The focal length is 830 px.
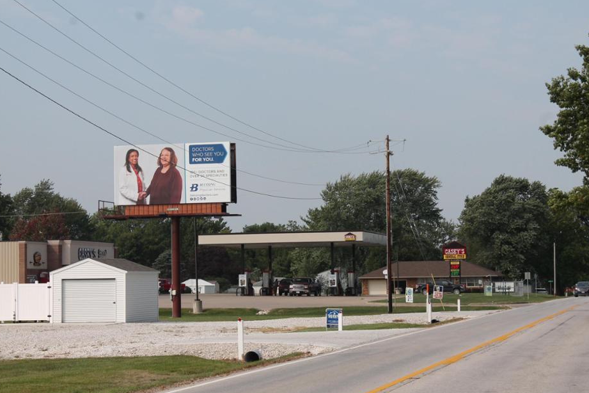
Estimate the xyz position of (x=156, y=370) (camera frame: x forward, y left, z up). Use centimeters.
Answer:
(1972, 329, -413)

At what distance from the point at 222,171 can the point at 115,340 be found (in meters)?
28.0

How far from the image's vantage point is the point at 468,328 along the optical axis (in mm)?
32233

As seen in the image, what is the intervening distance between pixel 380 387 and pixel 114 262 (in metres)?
32.7

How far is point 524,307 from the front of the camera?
181 ft

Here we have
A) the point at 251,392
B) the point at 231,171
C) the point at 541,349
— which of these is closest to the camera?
the point at 251,392

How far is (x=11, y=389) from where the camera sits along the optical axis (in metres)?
16.6

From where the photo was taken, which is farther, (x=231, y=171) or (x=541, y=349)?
(x=231, y=171)

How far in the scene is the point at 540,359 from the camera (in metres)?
19.4

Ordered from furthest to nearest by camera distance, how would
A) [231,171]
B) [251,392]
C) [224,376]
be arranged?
1. [231,171]
2. [224,376]
3. [251,392]

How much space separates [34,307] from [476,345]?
29042 mm

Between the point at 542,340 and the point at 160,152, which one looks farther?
the point at 160,152

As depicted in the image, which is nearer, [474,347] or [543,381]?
[543,381]

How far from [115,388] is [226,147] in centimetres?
4215

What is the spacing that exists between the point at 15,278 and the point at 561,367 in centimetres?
6494

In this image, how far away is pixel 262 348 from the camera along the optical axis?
24.6 meters

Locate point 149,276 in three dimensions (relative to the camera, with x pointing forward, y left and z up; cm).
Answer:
(4710, 826, -453)

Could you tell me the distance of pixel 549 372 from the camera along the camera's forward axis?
55.1ft

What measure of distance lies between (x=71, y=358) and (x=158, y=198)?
114 feet

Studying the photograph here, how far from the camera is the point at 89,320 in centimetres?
4417

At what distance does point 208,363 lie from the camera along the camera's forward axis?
2117 centimetres

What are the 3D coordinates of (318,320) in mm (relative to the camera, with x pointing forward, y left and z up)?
(43816, -1252, -6552)

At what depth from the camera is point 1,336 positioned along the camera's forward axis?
33.8 metres
